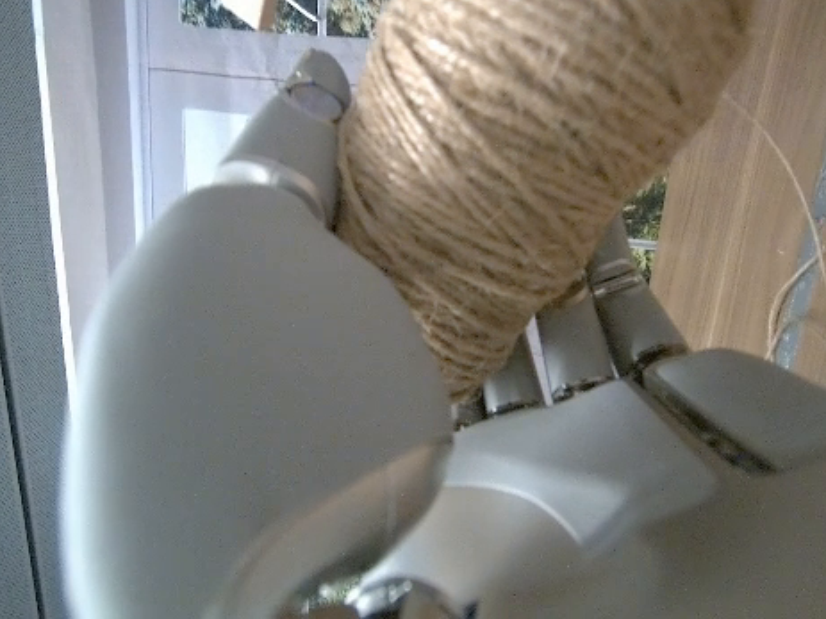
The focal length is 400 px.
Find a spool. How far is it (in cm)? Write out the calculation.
Pixel: (525, 138)
Endpoints: (384, 8), (622, 204)
Size in pixels = sqrt((622 - 384)^2 + (204 - 8)^2) = 308 px
True size ≈ 5.6 cm
Depth = focal length * true size / size in pixels = 400 * 5.6 / 308 = 7.3 cm
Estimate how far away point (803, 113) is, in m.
0.305
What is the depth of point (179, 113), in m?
0.570
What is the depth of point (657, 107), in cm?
6.6
